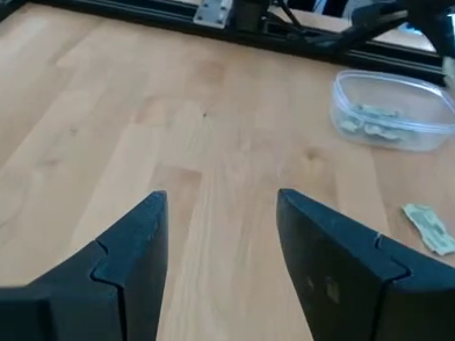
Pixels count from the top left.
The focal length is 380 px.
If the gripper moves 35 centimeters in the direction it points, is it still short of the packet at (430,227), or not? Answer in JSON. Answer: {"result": false}
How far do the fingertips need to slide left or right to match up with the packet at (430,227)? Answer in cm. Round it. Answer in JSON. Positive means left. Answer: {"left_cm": -24}
